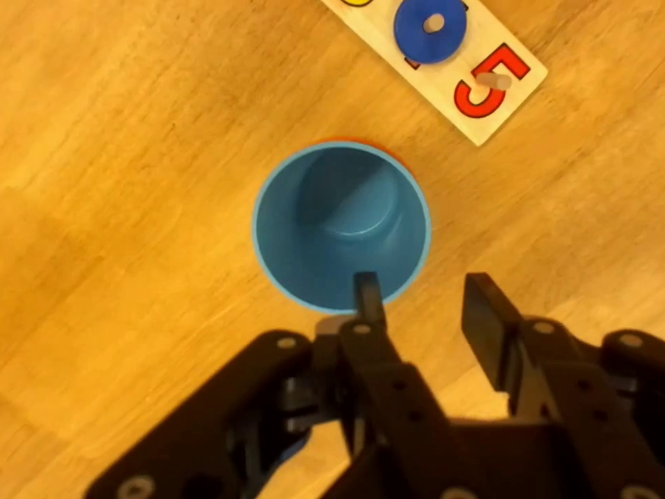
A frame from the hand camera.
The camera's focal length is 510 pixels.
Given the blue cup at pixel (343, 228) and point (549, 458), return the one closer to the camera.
point (549, 458)

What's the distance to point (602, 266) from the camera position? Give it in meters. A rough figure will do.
roughly 0.33 m

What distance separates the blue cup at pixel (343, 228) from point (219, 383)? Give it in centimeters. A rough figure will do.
roughly 23 cm

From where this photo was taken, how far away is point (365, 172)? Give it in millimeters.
roughly 306 mm

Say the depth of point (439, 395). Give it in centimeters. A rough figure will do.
roughly 37 cm

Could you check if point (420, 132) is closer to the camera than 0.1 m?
no

